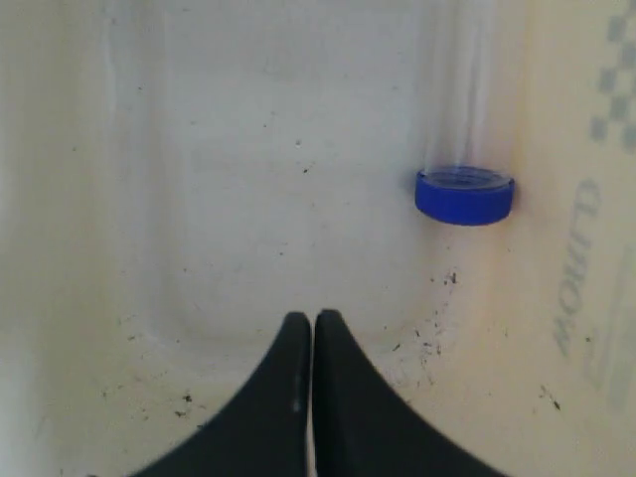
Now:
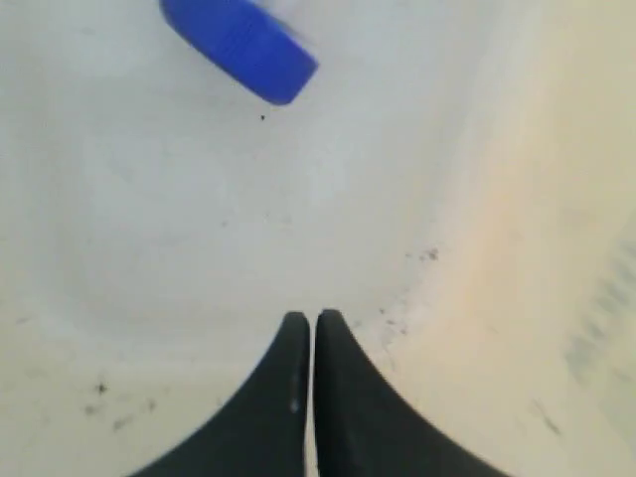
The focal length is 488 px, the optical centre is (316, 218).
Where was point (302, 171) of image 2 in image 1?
[338, 210]
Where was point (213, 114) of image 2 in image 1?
[271, 170]
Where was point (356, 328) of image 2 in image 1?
[395, 348]
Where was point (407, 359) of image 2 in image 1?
[443, 377]
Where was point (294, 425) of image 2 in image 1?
on the gripper
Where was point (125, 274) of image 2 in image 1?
[208, 299]
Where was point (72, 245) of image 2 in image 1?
[171, 275]
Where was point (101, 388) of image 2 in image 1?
[188, 398]
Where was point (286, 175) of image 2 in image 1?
[326, 214]
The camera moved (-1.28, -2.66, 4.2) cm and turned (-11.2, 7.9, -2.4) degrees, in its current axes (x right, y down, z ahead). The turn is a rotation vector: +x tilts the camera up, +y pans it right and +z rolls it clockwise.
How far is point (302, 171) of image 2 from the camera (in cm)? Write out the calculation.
Match in image 1: (338, 210)
Lens distortion: small
Corrected for the turn = (338, 210) rotated by (11.2, -7.9, 2.4) degrees = (272, 112)
Disparity in y = 112 - 171 = -59 px
Pixels from centre = 112 - 218 = -106 px
Depth = (focal length * move down - pixels from centre * move ahead) / disparity = (488 * (-2.66) - (-106) * 4.2) / (-59) = (-1298.08 - (-445.2)) / (-59) = -852.88 / (-59) = 14.5 cm
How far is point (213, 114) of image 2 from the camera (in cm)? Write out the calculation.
Match in image 1: (271, 170)
Lens distortion: small
Corrected for the turn = (271, 170) rotated by (11.2, -7.9, 2.4) degrees = (203, 65)
Disparity in y = 65 - 114 = -49 px
Pixels from centre = 65 - 218 = -153 px
Depth = (focal length * move down - pixels from centre * move ahead) / disparity = (488 * (-2.66) - (-153) * 4.2) / (-49) = (-1298.08 - (-642.6)) / (-49) = -655.48 / (-49) = 13.4 cm
